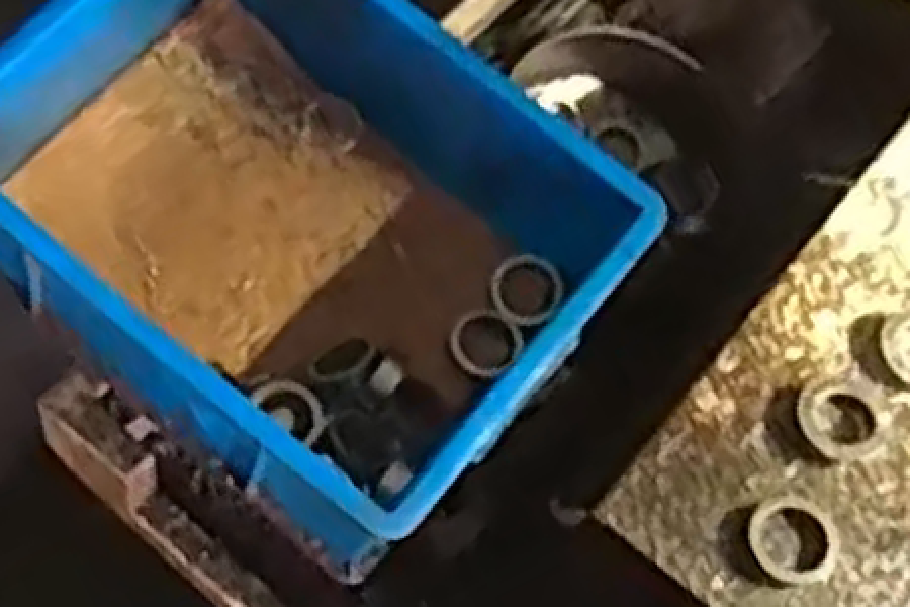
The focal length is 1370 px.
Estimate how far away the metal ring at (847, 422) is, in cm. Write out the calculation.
Edges: (794, 421), (890, 422)
Actual size ≈ 5.0 cm
Size in the image = √((890 − 794)² + (422 − 421)²) = 96 px
Distance = focal length × actual size ÷ size in the image = 1370 × 5.0 ÷ 96 = 71.4 cm
